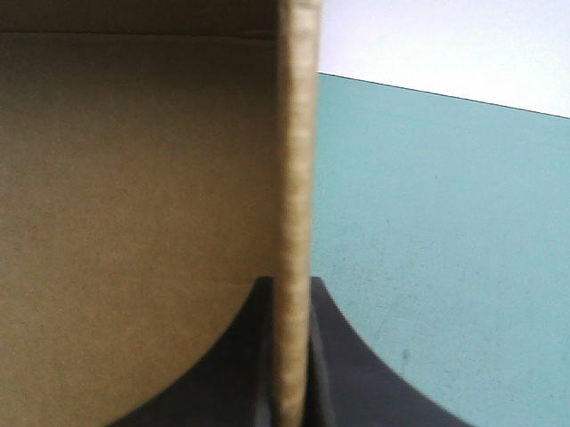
Operator: depth of the point at (371, 40)
Roughly is fine.
Robot: Approximately 0.62 m.
Operator: Estimate, in the real 3D scene, the distance from the point at (491, 334) to the point at (534, 136). Roughly is fine.
Robot: Approximately 0.28 m.
Operator: Which one is more in the foreground, the point at (491, 334) or the point at (459, 38)?
Robot: The point at (491, 334).
Operator: From the camera's point of view, is the point at (491, 304) more than 0.73 m away?
Robot: No.
Operator: What is the depth value of the point at (568, 335)? Roughly is fine.
Robot: Approximately 0.44 m.
Operator: Guess how far the point at (568, 239) is from the lens. Roughly is fine.
Robot: Approximately 0.49 m.
